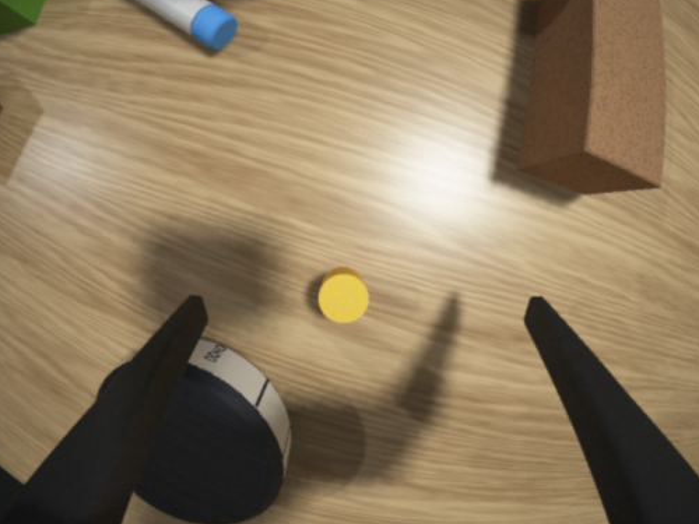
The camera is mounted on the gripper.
Now find how far the cap located at (343, 295) is from the box located at (597, 80). In cm, please. Leave out the unit. -> 11.7
Distance, the point at (343, 106) to the can located at (215, 442), in cm? Leave out the unit. -> 14.1
does the cap located at (343, 295) exceed 10 centimetres in distance from the camera
True or false? -> True.
Quick one: the point at (102, 126) nearer the lens than the box located at (597, 80)? True or false? -> False.
Quick one: depth of the can located at (215, 442), in cm? Leave out the unit. -> 12.1
From the camera, how far is the point at (181, 24), in cm? Leave out the unit. -> 12.5
